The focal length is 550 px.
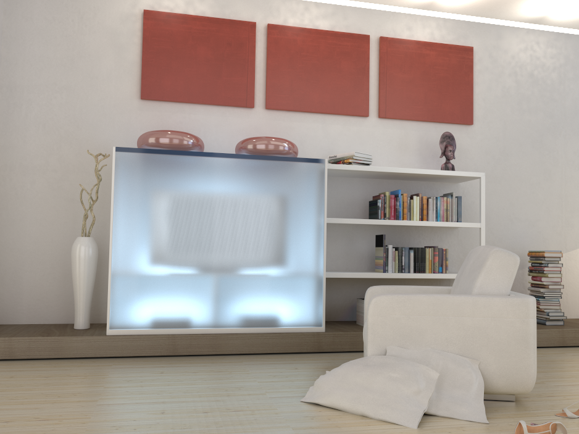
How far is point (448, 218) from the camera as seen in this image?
4994mm

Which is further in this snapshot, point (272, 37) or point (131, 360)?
point (272, 37)

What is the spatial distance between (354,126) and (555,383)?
9.30ft

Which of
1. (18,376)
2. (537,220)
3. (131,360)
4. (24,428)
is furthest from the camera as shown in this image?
(537,220)

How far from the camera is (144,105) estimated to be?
15.8ft

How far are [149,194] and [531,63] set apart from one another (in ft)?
13.7

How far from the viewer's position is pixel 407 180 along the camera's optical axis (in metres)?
5.35

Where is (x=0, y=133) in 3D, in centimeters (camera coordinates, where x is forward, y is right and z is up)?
(453, -239, 70)

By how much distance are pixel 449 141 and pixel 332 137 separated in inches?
43.8

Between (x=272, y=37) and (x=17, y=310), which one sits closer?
(x=17, y=310)

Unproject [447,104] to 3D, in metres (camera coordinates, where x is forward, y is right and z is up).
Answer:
(5.46, 1.57, 1.11)

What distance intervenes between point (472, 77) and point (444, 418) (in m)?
3.89

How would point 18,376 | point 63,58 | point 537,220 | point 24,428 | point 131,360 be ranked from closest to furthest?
point 24,428, point 18,376, point 131,360, point 63,58, point 537,220

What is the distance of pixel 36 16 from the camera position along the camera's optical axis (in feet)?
15.3

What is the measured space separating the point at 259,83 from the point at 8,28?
216 centimetres

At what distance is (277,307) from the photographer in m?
4.29

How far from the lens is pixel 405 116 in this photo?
5.35m

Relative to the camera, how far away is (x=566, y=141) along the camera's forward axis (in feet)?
19.0

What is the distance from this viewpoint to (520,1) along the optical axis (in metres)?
5.29

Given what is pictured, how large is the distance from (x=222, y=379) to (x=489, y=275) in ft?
5.60

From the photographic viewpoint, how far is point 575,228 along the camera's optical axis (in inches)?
227

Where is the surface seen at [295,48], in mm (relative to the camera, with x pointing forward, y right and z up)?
(5127, 55, 1571)

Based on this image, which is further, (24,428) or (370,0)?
(370,0)
